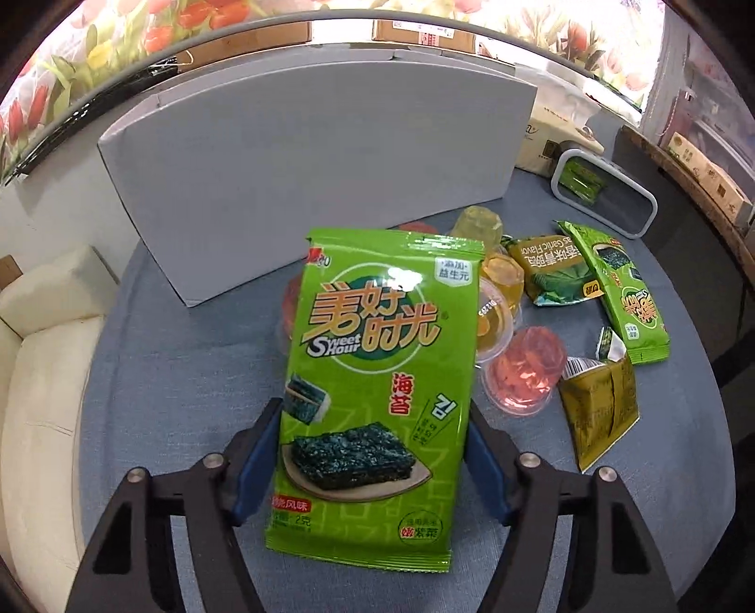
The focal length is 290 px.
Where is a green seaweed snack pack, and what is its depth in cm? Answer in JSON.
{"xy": [383, 341], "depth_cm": 10.4}
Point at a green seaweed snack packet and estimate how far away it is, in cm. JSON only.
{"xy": [617, 282], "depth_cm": 17.1}
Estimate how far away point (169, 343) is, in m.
0.146
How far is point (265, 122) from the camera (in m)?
0.101
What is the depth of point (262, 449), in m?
0.085
